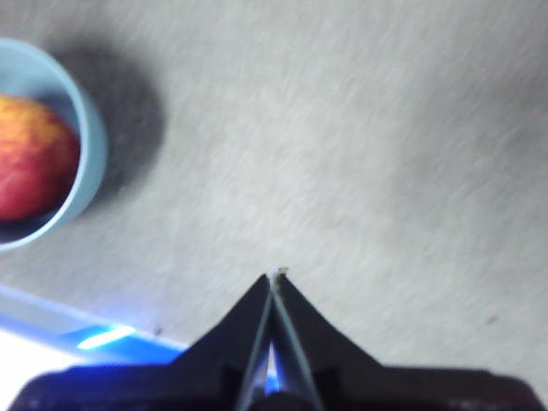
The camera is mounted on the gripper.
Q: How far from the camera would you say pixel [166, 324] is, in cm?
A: 28.2cm
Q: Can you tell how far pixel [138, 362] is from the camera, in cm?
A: 28.6cm
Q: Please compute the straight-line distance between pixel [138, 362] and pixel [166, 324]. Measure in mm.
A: 33mm
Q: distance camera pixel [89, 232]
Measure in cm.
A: 29.1cm
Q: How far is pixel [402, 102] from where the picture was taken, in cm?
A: 26.2cm
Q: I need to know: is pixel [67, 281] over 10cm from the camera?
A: yes
